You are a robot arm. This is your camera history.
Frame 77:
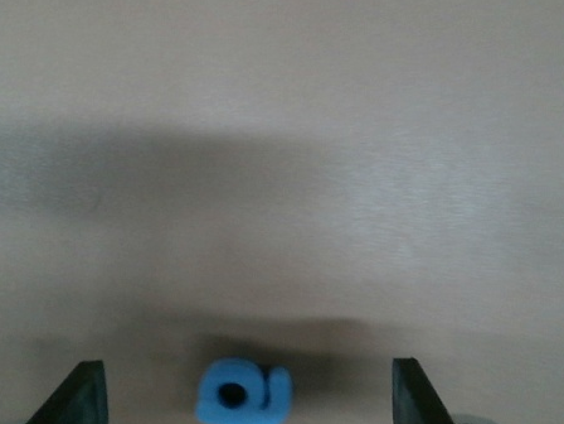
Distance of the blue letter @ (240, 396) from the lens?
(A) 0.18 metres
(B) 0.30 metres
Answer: A
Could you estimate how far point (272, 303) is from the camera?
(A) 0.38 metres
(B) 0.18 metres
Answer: B
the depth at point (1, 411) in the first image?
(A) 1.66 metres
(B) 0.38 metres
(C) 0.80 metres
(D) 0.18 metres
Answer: D
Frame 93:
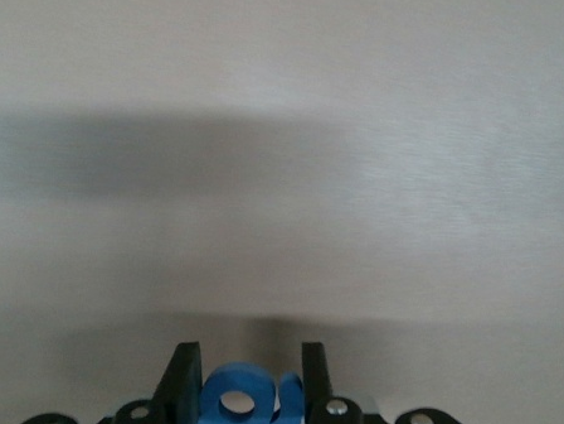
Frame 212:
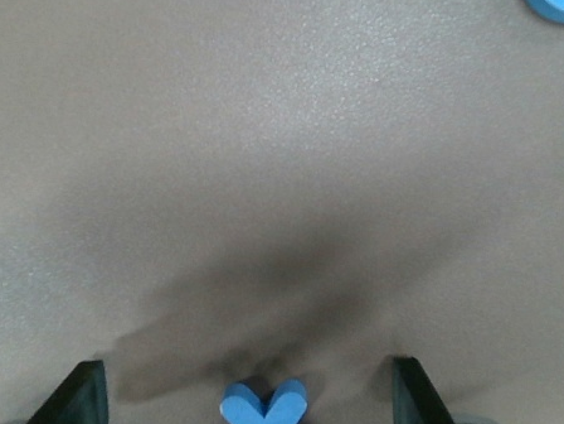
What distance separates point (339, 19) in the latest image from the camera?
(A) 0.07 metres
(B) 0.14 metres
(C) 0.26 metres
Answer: B
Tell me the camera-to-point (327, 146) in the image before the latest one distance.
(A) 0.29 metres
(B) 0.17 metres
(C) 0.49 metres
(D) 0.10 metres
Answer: B
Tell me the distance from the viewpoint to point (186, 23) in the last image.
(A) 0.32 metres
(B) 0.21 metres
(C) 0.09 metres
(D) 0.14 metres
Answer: D
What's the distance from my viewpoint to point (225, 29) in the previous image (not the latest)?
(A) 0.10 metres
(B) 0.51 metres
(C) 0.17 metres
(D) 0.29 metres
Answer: C
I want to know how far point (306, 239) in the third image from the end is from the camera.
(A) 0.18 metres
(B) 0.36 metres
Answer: A
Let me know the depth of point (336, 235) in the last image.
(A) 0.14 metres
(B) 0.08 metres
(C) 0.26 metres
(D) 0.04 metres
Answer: A
